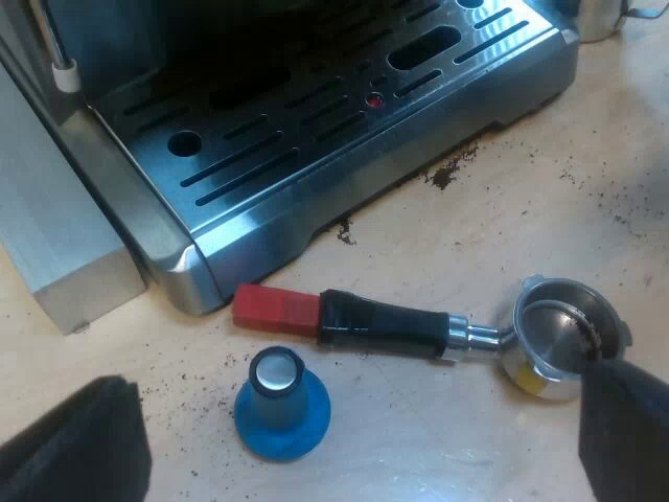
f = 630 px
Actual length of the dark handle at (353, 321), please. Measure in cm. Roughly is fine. about 7 centimetres
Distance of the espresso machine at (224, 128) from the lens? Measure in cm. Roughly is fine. about 37 centimetres
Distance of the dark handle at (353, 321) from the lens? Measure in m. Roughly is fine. about 0.34 metres
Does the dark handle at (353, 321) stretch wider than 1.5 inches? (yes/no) no
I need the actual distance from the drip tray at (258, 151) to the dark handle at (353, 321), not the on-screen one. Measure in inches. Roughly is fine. about 4 inches
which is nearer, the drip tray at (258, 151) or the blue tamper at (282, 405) the blue tamper
